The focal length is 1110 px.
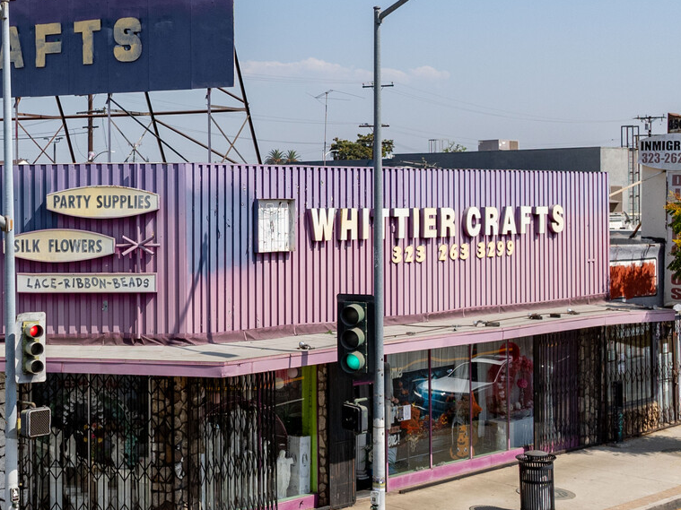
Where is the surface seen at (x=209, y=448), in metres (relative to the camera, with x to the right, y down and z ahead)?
(-2.11, 3.10, 17.91)

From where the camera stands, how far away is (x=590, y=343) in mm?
26184

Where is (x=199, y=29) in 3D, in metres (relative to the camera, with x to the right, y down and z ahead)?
(-2.67, -4.33, 21.00)

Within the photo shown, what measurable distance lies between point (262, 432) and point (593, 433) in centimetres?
1034

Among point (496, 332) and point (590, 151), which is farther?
point (590, 151)

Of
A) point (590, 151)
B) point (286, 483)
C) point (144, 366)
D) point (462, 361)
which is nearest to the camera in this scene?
point (144, 366)

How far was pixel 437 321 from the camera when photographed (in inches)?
885

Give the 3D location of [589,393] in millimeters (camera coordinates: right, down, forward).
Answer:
(5330, 3011, 26375)

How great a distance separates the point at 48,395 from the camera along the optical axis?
1734cm

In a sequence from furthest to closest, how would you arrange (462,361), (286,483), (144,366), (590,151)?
(590,151) → (462,361) → (286,483) → (144,366)

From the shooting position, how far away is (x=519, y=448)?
24881 millimetres

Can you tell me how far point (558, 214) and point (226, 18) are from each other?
30.8 ft

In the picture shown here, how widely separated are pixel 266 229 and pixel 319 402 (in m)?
3.24

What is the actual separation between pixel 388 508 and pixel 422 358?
321cm

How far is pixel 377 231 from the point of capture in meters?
16.9

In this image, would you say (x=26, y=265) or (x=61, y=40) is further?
(x=61, y=40)

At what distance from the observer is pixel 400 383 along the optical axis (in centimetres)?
2189

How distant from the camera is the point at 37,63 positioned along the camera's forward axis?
2200 centimetres

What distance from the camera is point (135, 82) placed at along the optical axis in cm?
2147

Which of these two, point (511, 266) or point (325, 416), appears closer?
point (325, 416)

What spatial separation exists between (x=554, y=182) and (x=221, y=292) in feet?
33.4

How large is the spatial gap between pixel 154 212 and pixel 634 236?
1724 cm

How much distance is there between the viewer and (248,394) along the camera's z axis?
18.4 metres
